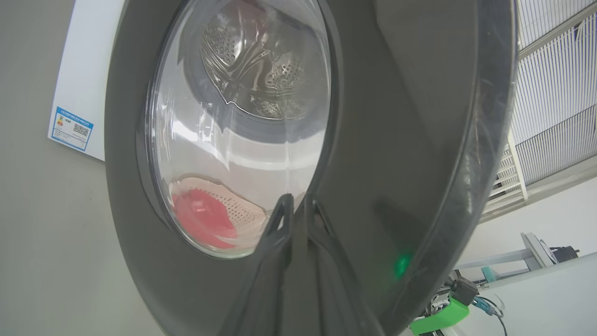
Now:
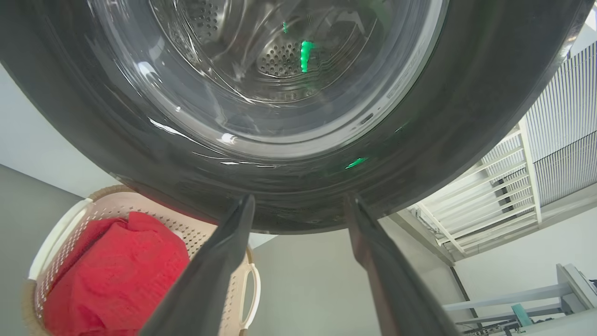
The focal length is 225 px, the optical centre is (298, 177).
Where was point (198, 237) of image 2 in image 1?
hidden
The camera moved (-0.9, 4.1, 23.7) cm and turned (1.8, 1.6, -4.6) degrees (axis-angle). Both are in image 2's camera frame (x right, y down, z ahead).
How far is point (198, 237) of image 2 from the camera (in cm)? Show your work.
In image 1: hidden, so can't triangulate
Depth by eye ≈ 43.3 cm
